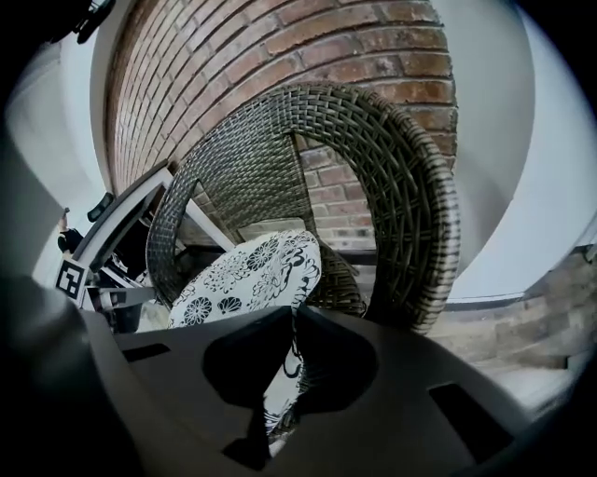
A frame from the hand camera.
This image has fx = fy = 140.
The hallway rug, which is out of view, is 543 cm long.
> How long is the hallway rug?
The hallway rug is 543 cm long.
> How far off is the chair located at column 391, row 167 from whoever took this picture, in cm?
8.6 cm.
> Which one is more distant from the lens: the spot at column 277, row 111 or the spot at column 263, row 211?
The spot at column 263, row 211.
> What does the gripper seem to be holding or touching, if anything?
A black and white patterned cloth
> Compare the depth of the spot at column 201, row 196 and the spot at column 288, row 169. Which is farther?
The spot at column 201, row 196.
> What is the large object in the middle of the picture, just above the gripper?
It is a woven wicker chair with a curved back.
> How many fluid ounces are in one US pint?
There are 16 US fluid ounces in one US pint.
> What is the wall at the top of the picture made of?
Red-brown bricks
